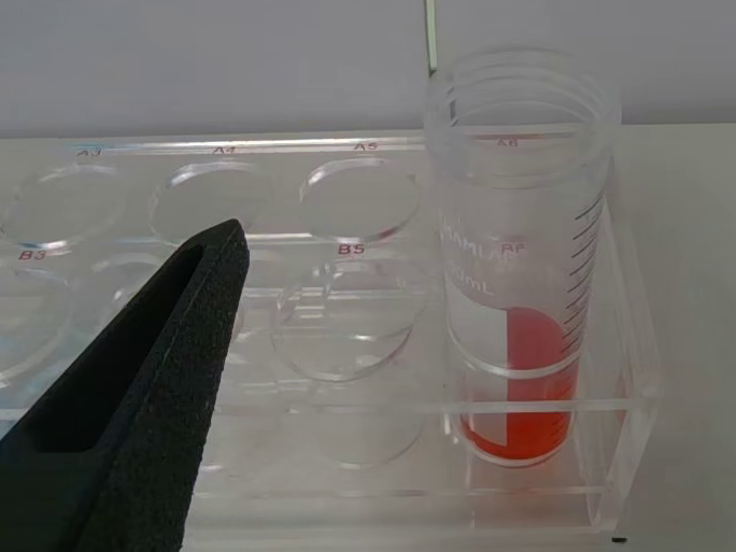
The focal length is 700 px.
Question: i need the depth for the spot at (528,472)
Roughly is fine.
Answer: I'd say 21 centimeters.

Question: How far is the spot at (732,117) from me, looking through this camera? Roughly is fine.
Answer: Maybe 31 centimeters.

Question: Report the point-to-point distance between the spot at (528,472) and the spot at (732,117). Roughly is fine.
Answer: Somewhere around 21 centimeters.

Question: Is the spot at (598,541) or is the spot at (252,201) the farther one from the camera?
Answer: The spot at (252,201), I'd say.

Question: From the camera's point of view, is the spot at (460,14) more than 10 centimeters away?
Answer: Yep

